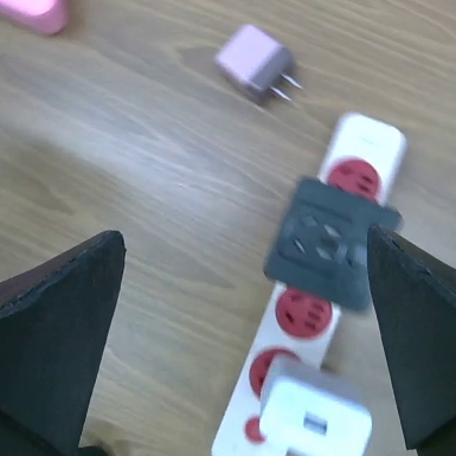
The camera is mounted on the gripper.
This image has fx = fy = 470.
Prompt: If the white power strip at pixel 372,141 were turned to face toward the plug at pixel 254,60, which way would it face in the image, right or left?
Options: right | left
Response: left

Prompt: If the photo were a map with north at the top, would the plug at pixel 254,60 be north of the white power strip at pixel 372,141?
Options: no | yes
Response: yes

